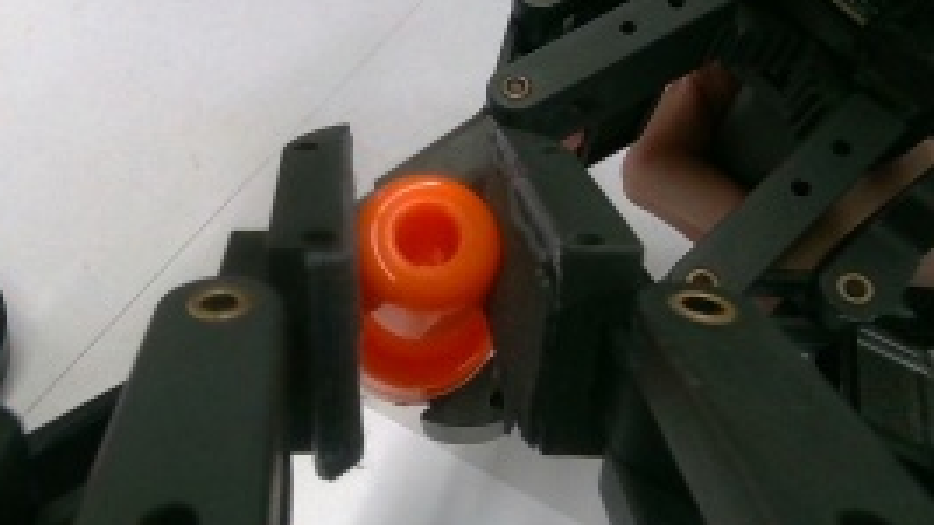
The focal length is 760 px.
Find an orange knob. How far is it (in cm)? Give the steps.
Position in the image: (425, 222)
Edges: (428, 176), (428, 397)
Size in pixels = 397 - 176 = 221 px
Physical size ≈ 3.0 cm
Depth = focal length * physical size / size in pixels = 760 * 3.0 / 221 = 10.3 cm
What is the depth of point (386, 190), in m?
0.104
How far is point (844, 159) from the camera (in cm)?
12.0
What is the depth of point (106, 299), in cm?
21.5
